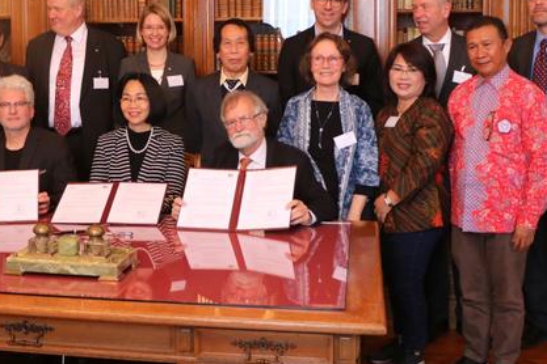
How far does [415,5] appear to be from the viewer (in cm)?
400

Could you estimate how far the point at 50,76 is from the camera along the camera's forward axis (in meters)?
4.26

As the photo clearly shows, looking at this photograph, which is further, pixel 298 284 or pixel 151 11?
pixel 151 11

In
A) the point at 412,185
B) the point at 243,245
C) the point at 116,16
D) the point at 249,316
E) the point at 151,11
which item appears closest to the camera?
the point at 249,316

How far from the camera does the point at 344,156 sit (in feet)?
11.6

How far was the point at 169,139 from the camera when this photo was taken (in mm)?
3549

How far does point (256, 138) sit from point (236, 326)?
119 cm

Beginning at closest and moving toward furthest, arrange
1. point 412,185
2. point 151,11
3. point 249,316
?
point 249,316 < point 412,185 < point 151,11

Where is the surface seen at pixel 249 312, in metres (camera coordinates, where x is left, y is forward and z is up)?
(0.06, 2.17, -0.33)

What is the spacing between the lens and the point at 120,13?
5094 millimetres

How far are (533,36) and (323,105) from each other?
124 centimetres

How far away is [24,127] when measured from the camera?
3.45 meters

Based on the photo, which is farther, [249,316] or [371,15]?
[371,15]

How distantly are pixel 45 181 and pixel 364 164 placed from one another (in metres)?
1.33

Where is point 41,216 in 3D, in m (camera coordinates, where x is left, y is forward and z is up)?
(0.90, 3.20, -0.14)

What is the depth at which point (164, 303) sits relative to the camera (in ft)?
7.27

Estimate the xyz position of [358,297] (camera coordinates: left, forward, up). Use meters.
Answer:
(-0.23, 2.30, -0.31)

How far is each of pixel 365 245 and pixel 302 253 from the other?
27 cm

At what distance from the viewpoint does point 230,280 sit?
2.39 meters

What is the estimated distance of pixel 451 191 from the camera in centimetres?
368

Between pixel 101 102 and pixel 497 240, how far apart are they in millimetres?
2057

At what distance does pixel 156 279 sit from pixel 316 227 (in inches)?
33.8

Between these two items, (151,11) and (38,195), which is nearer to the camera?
(38,195)
